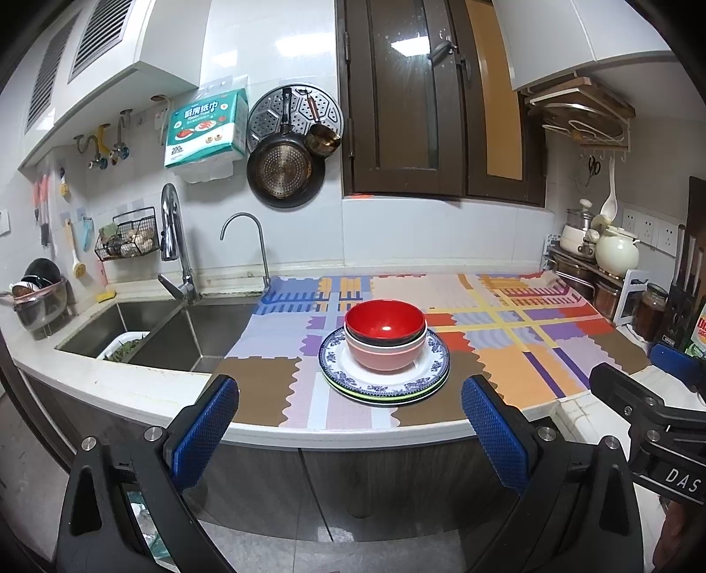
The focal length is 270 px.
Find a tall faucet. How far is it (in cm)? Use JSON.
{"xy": [175, 249], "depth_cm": 49.5}
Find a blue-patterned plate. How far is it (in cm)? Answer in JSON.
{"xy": [342, 369], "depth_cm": 39.8}
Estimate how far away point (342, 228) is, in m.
0.75
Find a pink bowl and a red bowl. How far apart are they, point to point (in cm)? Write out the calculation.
Pink bowl: pixel (371, 359), depth ≈ 36.4 cm
Red bowl: pixel (381, 321), depth ≈ 43.0 cm
Difference across the image ≈ 5.1 cm
Depth difference = 43.0 - 36.4 = 6.6 cm
Total distance = √(difference across the image² + depth difference²) = √(5.1² + 6.6²) = 8.3 cm
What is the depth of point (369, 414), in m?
0.34
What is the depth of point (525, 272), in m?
0.79
